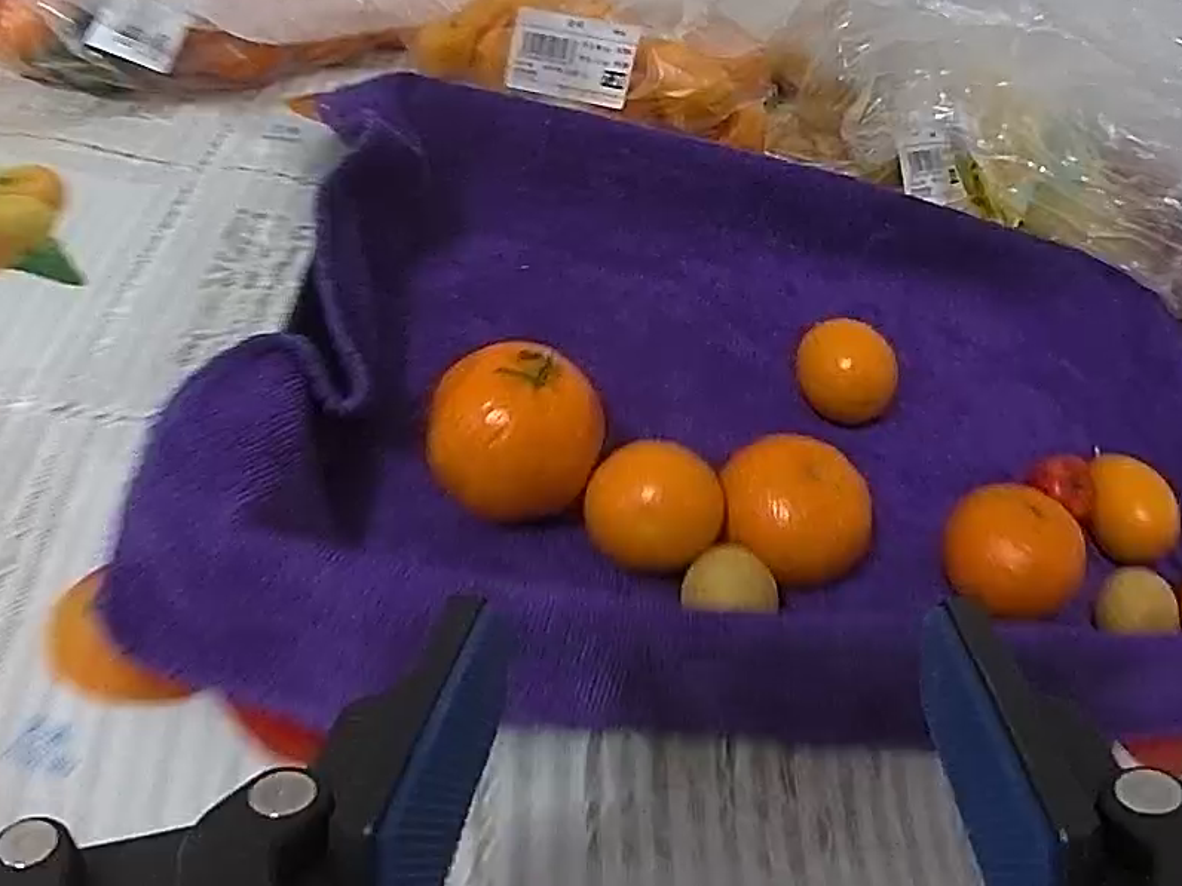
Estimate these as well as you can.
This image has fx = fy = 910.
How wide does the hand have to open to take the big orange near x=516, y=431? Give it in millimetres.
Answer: ~44 mm
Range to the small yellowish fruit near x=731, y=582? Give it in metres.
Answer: ~0.210 m
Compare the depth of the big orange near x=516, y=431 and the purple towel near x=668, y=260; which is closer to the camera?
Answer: The big orange
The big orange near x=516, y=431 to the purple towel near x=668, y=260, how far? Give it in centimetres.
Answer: ~14.3 cm
